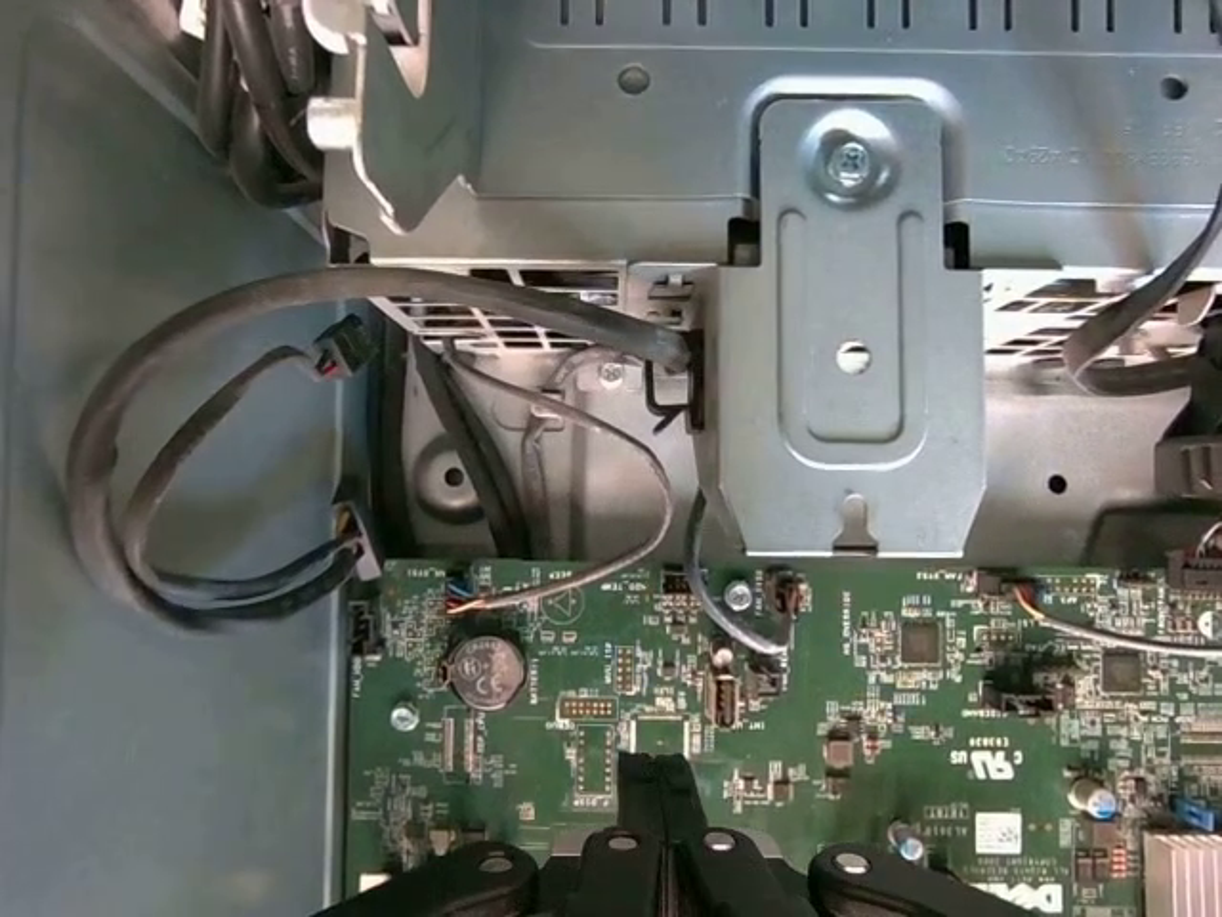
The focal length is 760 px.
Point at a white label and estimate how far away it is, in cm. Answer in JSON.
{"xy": [999, 830], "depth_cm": 21.2}
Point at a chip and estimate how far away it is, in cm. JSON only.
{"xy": [919, 635], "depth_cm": 21.4}
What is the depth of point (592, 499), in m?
0.232
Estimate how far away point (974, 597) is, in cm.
21.5
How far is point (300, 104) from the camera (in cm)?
12.8
